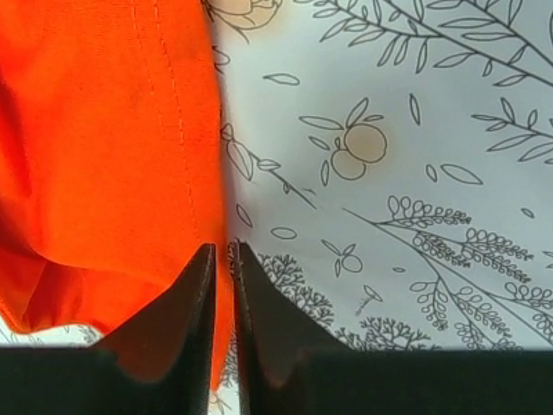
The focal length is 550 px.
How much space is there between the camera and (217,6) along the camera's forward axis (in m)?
0.121

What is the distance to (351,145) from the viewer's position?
0.129 metres

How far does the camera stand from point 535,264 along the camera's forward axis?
5.10 inches

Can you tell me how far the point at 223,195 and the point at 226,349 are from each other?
0.054 meters

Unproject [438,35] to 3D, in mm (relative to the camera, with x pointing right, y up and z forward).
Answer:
(32, 34, 109)

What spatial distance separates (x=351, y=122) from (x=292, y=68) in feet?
0.060

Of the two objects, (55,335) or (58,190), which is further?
(55,335)

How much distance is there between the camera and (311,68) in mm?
122

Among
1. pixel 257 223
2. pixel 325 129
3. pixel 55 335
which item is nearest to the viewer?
pixel 325 129

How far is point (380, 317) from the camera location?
15.6 centimetres

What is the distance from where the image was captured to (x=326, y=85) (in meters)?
0.123

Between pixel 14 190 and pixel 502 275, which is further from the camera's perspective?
pixel 14 190

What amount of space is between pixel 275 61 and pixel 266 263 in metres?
0.046

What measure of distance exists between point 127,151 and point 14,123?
0.042 meters

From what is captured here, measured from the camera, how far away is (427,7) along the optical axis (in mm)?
106

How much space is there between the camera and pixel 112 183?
0.150 metres

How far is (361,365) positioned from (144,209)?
0.122 meters

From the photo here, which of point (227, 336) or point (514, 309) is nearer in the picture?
point (514, 309)

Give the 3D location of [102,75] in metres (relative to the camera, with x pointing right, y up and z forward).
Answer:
(-0.043, 0.033, 0.131)

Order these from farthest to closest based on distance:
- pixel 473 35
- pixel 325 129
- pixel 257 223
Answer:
pixel 257 223 → pixel 325 129 → pixel 473 35

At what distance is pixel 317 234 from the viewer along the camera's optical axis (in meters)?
0.148

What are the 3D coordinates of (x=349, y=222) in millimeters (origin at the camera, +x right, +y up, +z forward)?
(18, -4, 142)

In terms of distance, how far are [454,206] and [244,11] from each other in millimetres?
65
